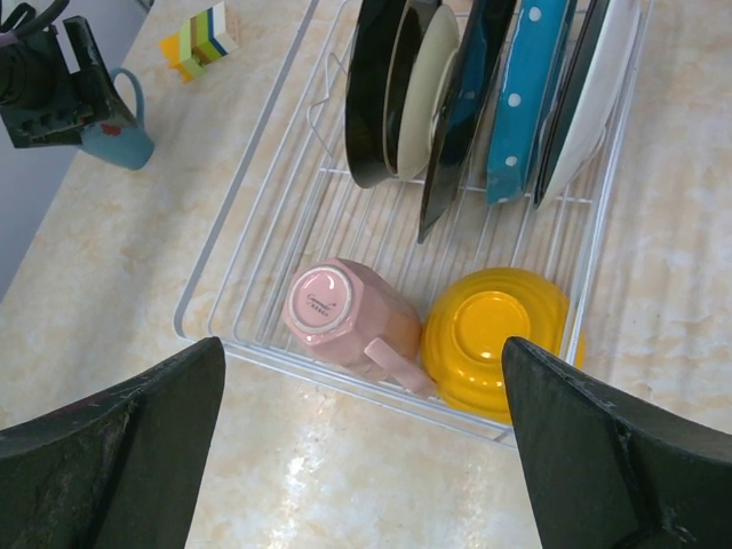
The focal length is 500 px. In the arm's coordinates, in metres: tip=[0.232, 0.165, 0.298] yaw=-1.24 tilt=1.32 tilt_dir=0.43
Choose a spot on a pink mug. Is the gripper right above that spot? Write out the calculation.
Pink mug: at (350, 317)
Spot straight below the gripper: (497, 446)
Error right in the picture: about -0.070 m
Error up in the picture: about 0.070 m
Picture right, in the arm's axes = (cos(yaw), sin(yaw)) = (cos(-1.24), sin(-1.24)) = (0.325, -0.946)
Picture up, in the arm's axes = (-sin(yaw), cos(yaw)) = (0.946, 0.325)
Move = error right * picture right + error up * picture up = -0.070 * (0.325, -0.946) + 0.070 * (0.946, 0.325) = (0.043, 0.089) m
New position = tip + move = (0.232, 0.165) + (0.043, 0.089) = (0.275, 0.254) m
Distance to move = sqrt(0.043^2 + 0.089^2) = 0.099 m
Lined up (within 0.02 m)? 0.099 >= 0.02, so no
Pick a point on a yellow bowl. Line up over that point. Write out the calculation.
Yellow bowl: at (502, 303)
Spot straight below the gripper: (497, 446)
Error right in the picture: about 0.023 m
Error up in the picture: about 0.089 m
Picture right, in the arm's axes = (cos(yaw), sin(yaw)) = (cos(-1.24), sin(-1.24)) = (0.325, -0.946)
Picture up, in the arm's axes = (-sin(yaw), cos(yaw)) = (0.946, 0.325)
Move = error right * picture right + error up * picture up = 0.023 * (0.325, -0.946) + 0.089 * (0.946, 0.325) = (0.092, 0.007) m
New position = tip + move = (0.232, 0.165) + (0.092, 0.007) = (0.324, 0.172) m
Distance to move = sqrt(0.092^2 + 0.007^2) = 0.092 m
Lined up before moving (within 0.02 m)? 0.092 >= 0.02, so no
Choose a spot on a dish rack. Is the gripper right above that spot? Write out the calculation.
Dish rack: at (317, 220)
Spot straight below the gripper: (497, 446)
Error right in the picture: about -0.166 m
Error up in the picture: about 0.237 m
Picture right, in the arm's axes = (cos(yaw), sin(yaw)) = (cos(-1.24), sin(-1.24)) = (0.325, -0.946)
Picture up, in the arm's axes = (-sin(yaw), cos(yaw)) = (0.946, 0.325)
Move = error right * picture right + error up * picture up = -0.166 * (0.325, -0.946) + 0.237 * (0.946, 0.325) = (0.170, 0.234) m
New position = tip + move = (0.232, 0.165) + (0.170, 0.234) = (0.402, 0.399) m
Distance to move = sqrt(0.170^2 + 0.234^2) = 0.289 m
Lined up (within 0.02 m)? 0.289 >= 0.02, so no
